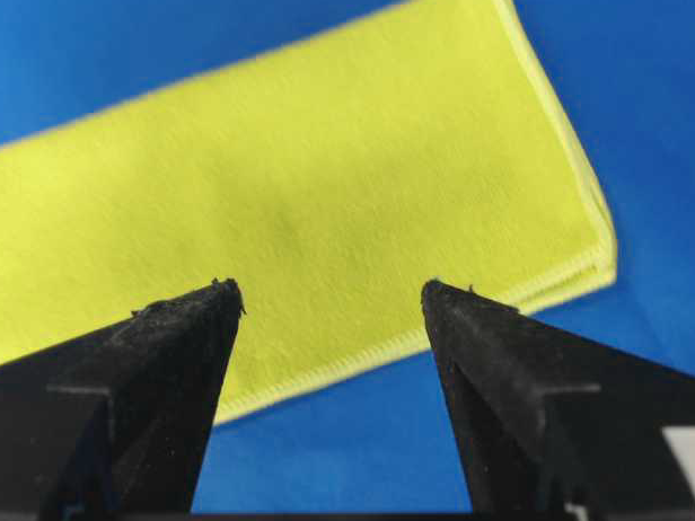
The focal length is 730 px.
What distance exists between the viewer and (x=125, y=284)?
1.022ft

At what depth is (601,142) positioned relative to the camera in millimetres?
325

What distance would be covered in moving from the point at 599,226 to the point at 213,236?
0.162 meters

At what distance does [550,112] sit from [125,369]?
268 millimetres

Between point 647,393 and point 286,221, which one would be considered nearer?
point 647,393

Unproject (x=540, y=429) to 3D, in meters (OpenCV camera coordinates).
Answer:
(0.023, 0.020, 0.089)

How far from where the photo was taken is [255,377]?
29.8cm

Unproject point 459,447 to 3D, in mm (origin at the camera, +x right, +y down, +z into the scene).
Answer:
(20, 33, 128)

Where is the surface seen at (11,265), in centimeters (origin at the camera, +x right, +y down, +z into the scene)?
(-14.6, 0.2, 31.8)

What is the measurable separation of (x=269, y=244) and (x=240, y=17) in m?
0.119

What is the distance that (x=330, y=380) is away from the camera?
29.8 cm

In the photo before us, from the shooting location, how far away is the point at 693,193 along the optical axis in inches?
12.42

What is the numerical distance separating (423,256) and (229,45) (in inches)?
5.50

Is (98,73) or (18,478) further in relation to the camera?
(98,73)

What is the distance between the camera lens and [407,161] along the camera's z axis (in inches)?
12.65

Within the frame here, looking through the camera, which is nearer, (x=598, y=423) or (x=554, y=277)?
(x=598, y=423)

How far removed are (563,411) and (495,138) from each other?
0.831 ft

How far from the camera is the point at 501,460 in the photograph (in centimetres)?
11.9

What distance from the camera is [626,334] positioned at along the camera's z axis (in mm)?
298

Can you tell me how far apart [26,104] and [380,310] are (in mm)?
196

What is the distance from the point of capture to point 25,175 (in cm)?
33.2
